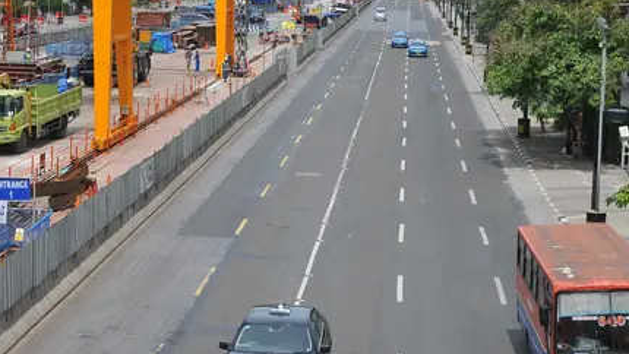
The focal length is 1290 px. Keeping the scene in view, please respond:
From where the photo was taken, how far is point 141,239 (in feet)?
119

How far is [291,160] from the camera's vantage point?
51.4 metres

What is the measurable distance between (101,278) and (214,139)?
2341cm

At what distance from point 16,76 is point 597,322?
50.9m

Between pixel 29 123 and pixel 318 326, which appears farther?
pixel 29 123

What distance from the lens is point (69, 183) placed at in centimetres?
3768

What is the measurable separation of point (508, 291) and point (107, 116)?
955 inches

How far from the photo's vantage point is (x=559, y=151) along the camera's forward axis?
55.0 m

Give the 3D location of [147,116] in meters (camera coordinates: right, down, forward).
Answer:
(-7.79, -2.83, 60.04)

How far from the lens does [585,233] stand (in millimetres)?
25089

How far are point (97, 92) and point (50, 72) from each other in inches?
786

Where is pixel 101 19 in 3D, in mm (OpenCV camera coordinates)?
(-8433, -6232, 51119)

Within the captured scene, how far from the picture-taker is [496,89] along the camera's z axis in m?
53.0

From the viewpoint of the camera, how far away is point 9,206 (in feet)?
110

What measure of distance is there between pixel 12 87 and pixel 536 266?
37.8 metres

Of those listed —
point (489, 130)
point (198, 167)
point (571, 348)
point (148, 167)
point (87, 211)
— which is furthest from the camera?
point (489, 130)

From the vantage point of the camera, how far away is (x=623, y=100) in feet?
172

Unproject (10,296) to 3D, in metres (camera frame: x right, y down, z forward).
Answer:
(-6.11, 2.40, 26.00)

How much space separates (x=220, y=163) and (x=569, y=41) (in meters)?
14.3

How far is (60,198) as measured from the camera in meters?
37.8

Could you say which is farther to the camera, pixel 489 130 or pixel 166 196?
pixel 489 130

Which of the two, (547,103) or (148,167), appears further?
(547,103)

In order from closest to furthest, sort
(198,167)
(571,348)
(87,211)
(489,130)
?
(571,348)
(87,211)
(198,167)
(489,130)
